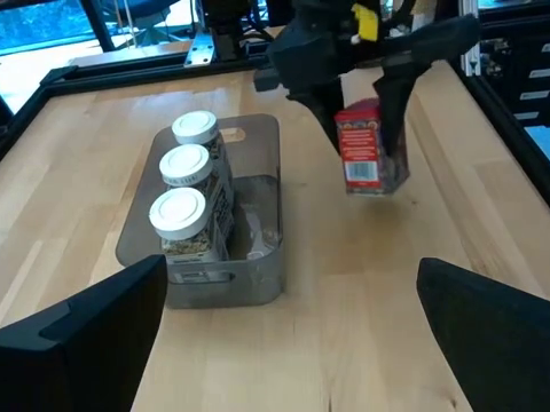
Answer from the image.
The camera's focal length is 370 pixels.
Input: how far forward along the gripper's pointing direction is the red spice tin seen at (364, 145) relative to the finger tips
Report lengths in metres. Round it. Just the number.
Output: 0.23
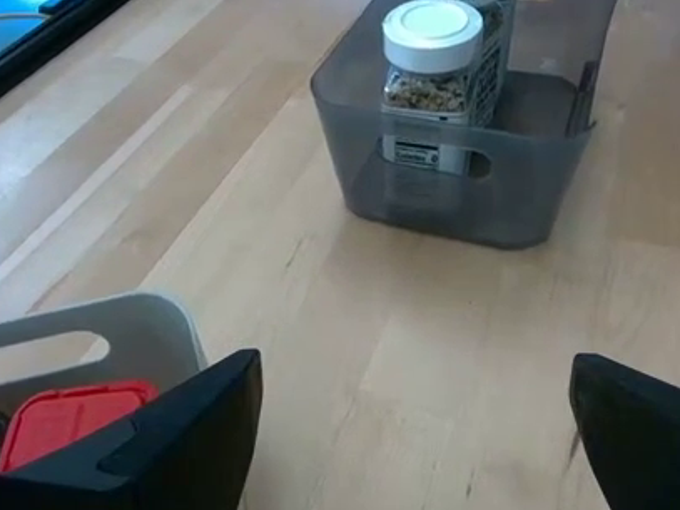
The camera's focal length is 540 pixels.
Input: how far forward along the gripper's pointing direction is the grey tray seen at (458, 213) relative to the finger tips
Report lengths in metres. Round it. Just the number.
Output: 0.19
